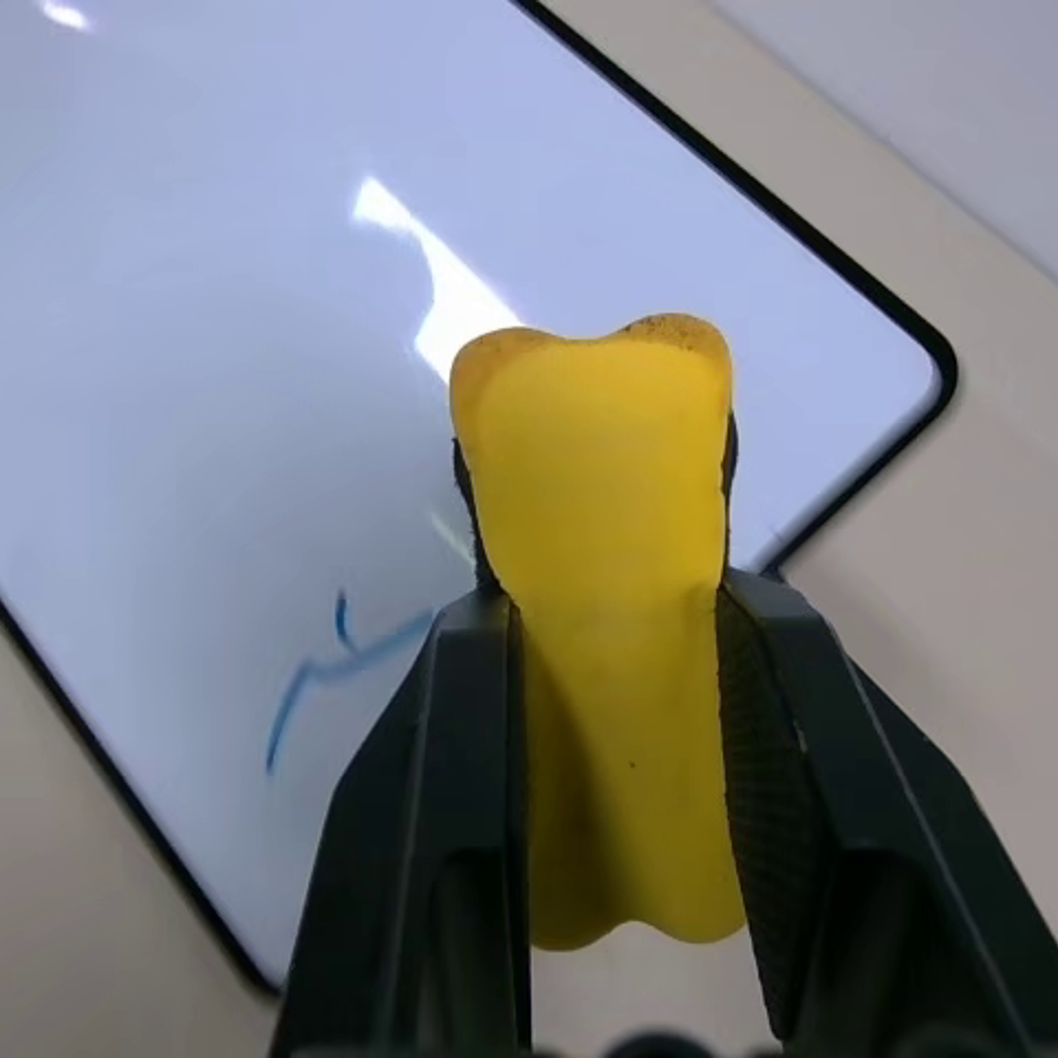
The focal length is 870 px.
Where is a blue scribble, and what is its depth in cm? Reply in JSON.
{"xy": [320, 677], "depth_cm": 20.2}
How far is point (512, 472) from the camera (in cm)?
9.5
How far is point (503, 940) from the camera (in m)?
0.064
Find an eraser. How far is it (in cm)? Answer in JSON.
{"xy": [605, 642], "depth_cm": 9.2}
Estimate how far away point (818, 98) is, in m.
0.247
